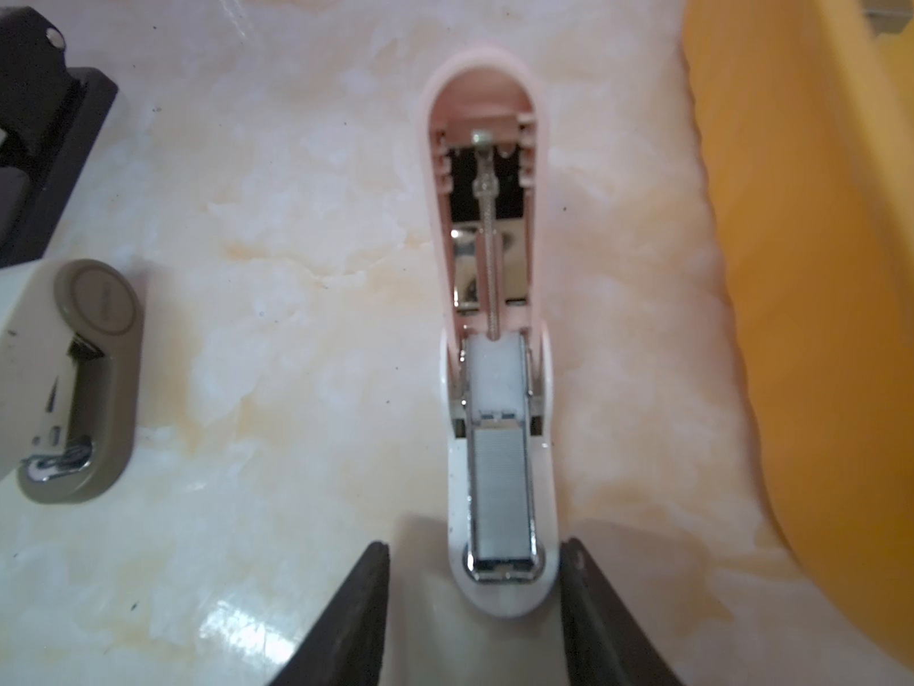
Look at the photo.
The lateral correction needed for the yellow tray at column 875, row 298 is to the right.
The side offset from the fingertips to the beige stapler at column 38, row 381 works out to 11 cm left.
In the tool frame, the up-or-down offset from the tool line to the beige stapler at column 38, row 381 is 3 cm up.
